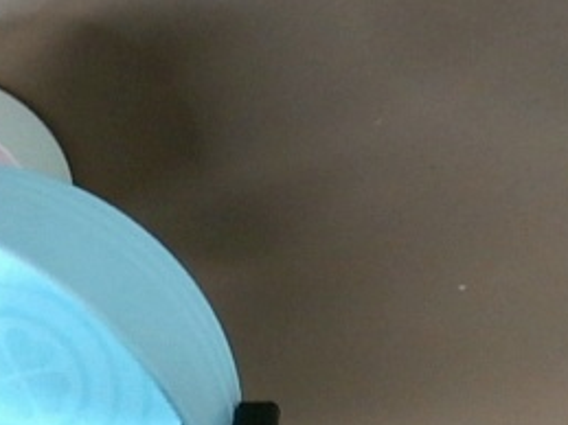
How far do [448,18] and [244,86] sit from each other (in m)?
0.083

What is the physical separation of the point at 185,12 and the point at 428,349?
180 millimetres

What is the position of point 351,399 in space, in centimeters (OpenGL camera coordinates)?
(3.2, -8.7, -40.3)

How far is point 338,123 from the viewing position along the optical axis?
329 mm

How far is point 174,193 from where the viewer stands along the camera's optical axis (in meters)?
0.364

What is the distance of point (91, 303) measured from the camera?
0.400 feet

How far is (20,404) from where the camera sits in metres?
0.180

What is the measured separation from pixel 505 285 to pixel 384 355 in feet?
0.216

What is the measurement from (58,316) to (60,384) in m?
0.016

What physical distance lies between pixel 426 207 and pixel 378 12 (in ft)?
0.274

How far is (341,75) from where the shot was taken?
319 mm

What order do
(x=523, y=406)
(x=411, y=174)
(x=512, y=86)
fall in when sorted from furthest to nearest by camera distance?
1. (x=523, y=406)
2. (x=411, y=174)
3. (x=512, y=86)

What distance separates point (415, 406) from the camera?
0.398 meters

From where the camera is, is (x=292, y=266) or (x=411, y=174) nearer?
(x=411, y=174)

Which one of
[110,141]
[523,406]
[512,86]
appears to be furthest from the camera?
[523,406]

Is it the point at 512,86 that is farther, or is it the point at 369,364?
the point at 369,364

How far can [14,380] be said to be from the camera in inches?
7.00

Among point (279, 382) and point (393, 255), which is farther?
point (279, 382)

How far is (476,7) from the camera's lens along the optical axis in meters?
0.295

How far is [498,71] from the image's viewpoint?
0.306 metres

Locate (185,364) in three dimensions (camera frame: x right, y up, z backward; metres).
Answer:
(-0.016, -0.024, -0.137)

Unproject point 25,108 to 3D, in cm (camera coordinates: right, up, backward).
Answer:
(-10.8, 4.4, -35.3)

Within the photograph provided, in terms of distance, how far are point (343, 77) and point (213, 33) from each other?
2.05 inches
